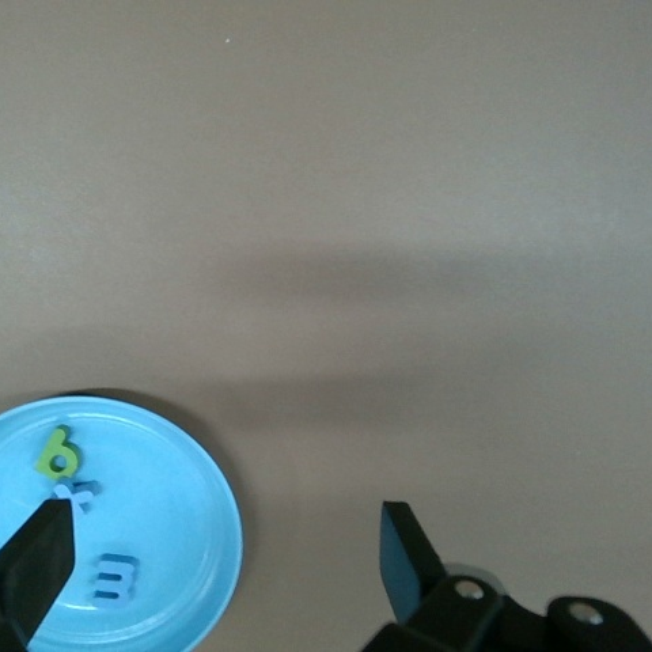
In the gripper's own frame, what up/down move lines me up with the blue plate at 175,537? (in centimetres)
Down: 9.4 centimetres
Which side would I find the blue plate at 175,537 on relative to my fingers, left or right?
Left
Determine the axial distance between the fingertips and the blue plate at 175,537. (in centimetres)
Roughly 18.4 centimetres
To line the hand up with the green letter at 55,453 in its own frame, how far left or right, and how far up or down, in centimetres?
Left: 12.0 centimetres, then down: 2.9 centimetres
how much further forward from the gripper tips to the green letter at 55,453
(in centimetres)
Roughly 16.6 centimetres
